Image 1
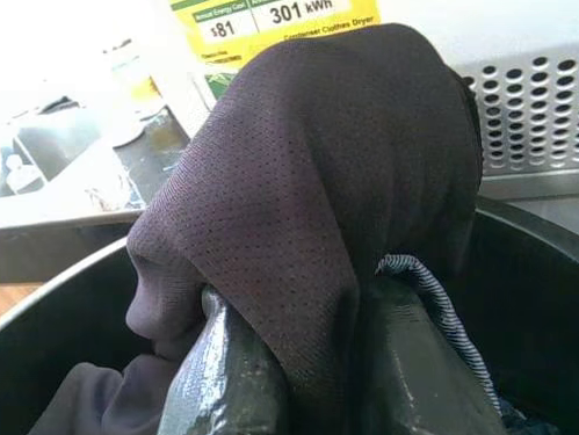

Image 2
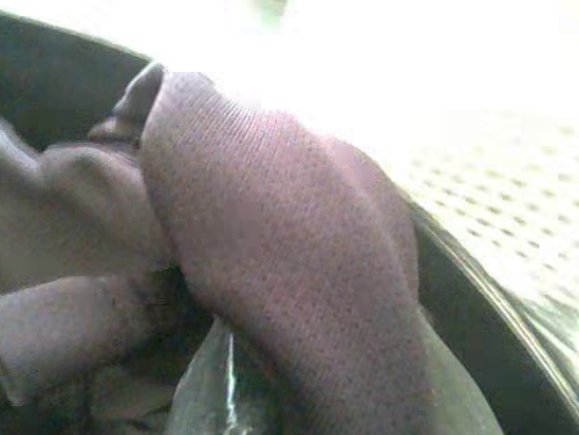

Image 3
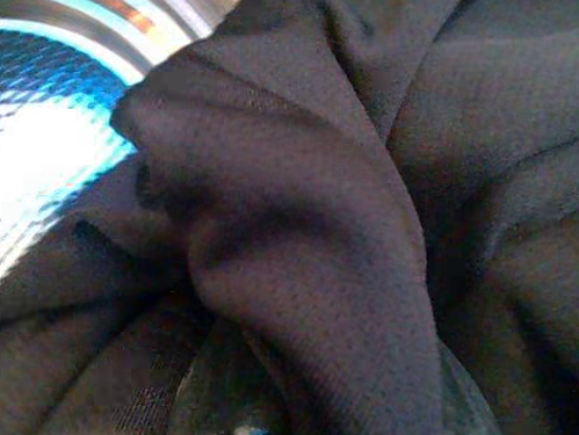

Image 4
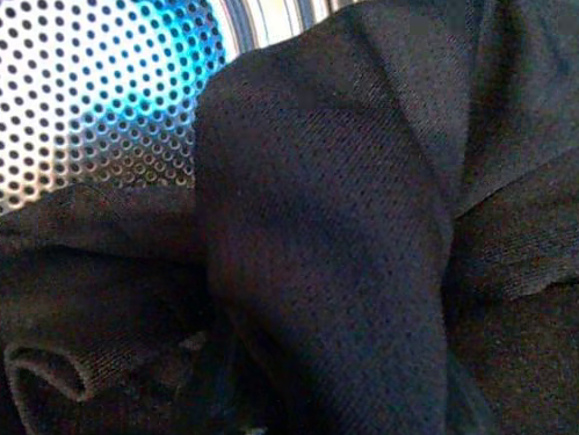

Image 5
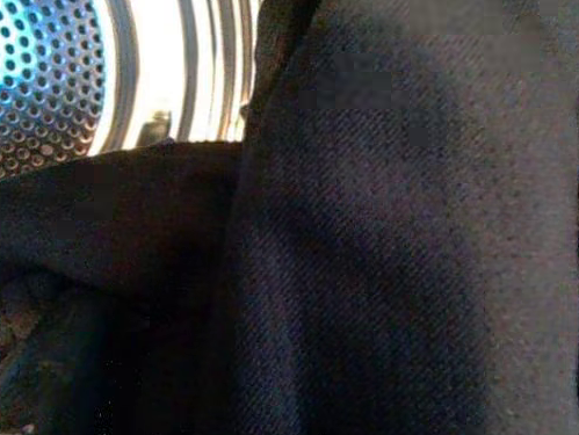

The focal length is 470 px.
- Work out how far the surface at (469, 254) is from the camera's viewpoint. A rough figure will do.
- It's 52 mm away.
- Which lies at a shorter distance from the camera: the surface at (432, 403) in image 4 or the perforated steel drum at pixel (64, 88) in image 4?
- The nearer one is the surface at (432, 403) in image 4.
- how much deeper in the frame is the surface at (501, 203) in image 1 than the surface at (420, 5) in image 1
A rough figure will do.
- Close to 29 mm.
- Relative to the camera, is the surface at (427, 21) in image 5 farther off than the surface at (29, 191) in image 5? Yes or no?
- No
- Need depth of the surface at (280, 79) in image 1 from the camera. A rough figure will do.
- It's roughly 76 mm from the lens.
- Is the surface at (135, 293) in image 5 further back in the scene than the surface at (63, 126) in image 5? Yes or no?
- No
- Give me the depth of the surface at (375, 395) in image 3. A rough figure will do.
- Depth: 52 mm.
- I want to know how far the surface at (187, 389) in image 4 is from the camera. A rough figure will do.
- The surface at (187, 389) in image 4 sits about 70 mm away.
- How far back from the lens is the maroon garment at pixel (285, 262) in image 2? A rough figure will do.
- It's roughly 54 mm from the lens.
